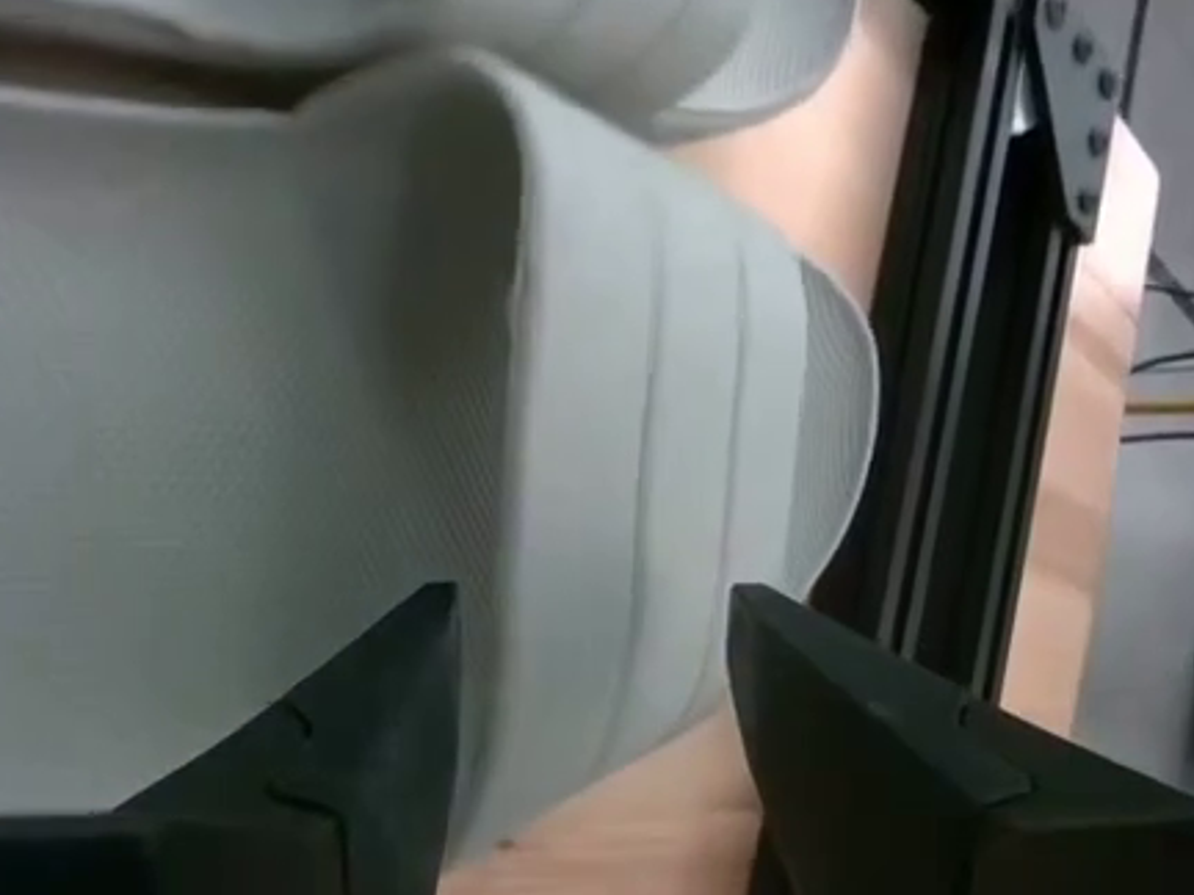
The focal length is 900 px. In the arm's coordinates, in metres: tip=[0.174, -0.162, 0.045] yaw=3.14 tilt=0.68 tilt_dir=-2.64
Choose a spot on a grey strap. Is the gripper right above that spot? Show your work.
Grey strap: pixel (648, 504)
Going straight down, the gripper lands at: (569, 607)
Offset right in the picture ≈ 0.014 m
Offset up in the picture ≈ 0.013 m
Picture right, in the arm's axes = (cos(yaw), sin(yaw)) = (cos(3.14), sin(3.14)) = (-1.000, 0.002)
Picture up, in the arm's axes = (-sin(yaw), cos(yaw)) = (-0.002, -1.000)
Move = offset right × picture right + offset up × picture up = 0.014 × (-1.000, 0.002) + 0.013 × (-0.002, -1.000) = (-0.014, -0.013) m
Target = tip + move = (0.174, -0.162) + (-0.014, -0.013) = (0.160, -0.175) m
Distance to move = √((-0.014)² + (-0.013)²) = 0.019 m
Lined up (within 0.02 m)? 0.019 < 0.02, so yes
